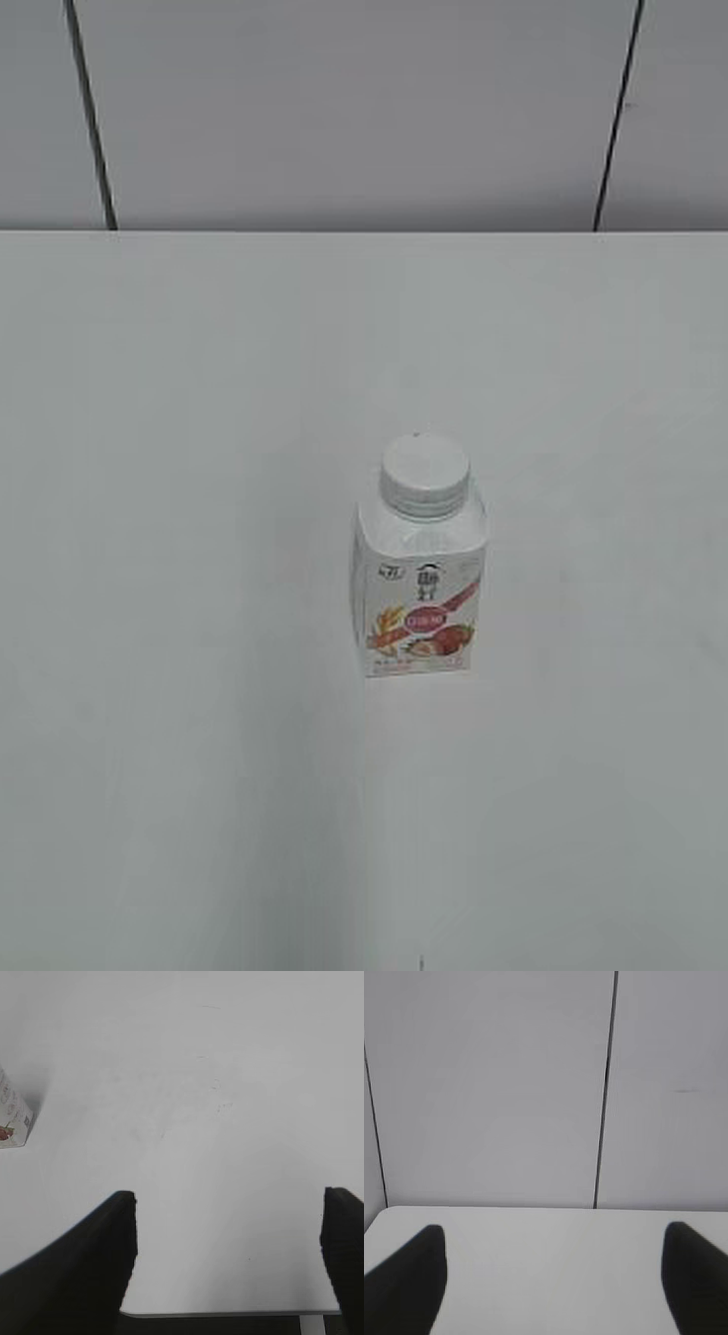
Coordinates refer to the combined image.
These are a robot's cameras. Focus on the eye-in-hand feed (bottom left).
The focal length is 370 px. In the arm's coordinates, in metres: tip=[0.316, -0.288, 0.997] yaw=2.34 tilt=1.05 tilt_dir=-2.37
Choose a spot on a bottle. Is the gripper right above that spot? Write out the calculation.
Bottle: pixel (6, 1115)
Spot straight below the gripper: (231, 1331)
Offset right in the image ≈ -0.225 m
Offset up in the image ≈ 0.198 m
Image right, in the arm's axes = (cos(yaw), sin(yaw)) = (cos(2.34), sin(2.34)) = (-0.696, 0.718)
Image up, in the arm's axes = (-sin(yaw), cos(yaw)) = (-0.718, -0.696)
Move = offset right * image right + offset up * image up = -0.225 * (-0.696, 0.718) + 0.198 * (-0.718, -0.696) = (0.014, -0.299) m
Goal = tip + move = (0.316, -0.288) + (0.014, -0.299) = (0.330, -0.587) m
Distance to move = sqrt(0.014^2 + (-0.299)^2) = 0.299 m
Lined up (within 0.02 m)? 0.299 >= 0.02, so no
